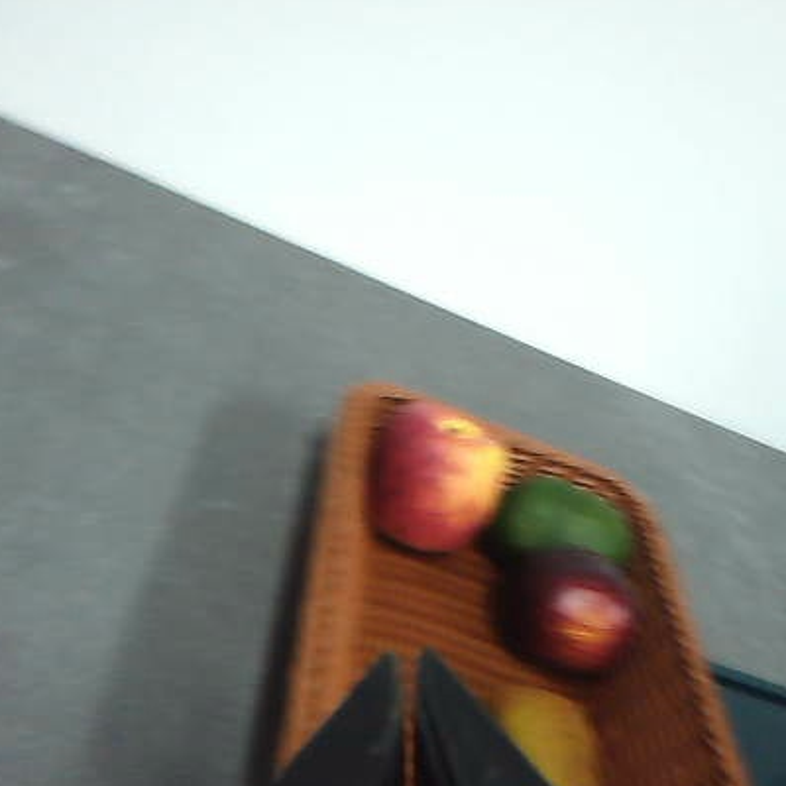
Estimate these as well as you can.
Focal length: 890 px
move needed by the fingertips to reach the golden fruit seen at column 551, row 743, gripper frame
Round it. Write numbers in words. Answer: Right by five centimetres, down by fifteen centimetres and forward by seventeen centimetres
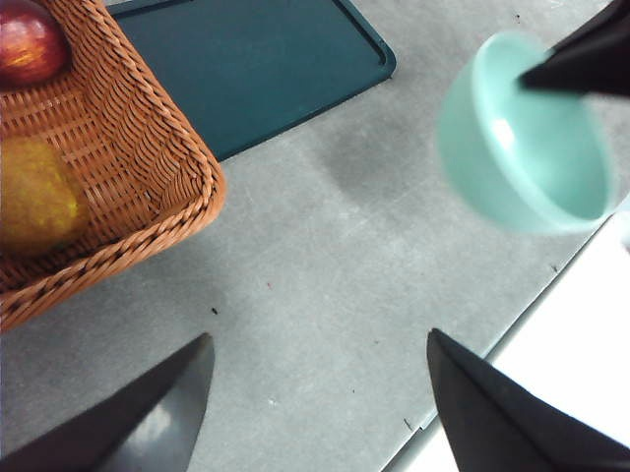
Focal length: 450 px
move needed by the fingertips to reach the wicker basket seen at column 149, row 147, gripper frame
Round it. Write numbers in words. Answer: Left by twelve centimetres, up by two centimetres and forward by twenty centimetres
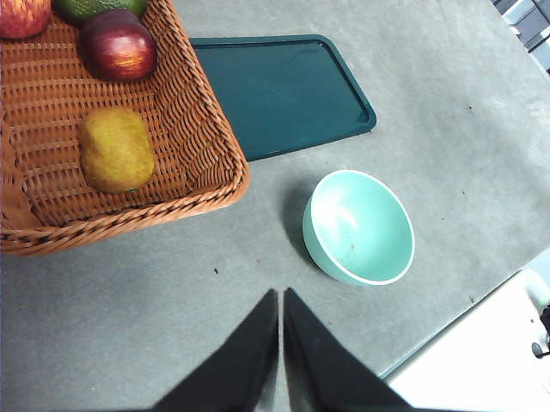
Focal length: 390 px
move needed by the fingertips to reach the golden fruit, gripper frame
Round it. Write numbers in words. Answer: Left by twelve centimetres, up by one centimetre and forward by nineteen centimetres
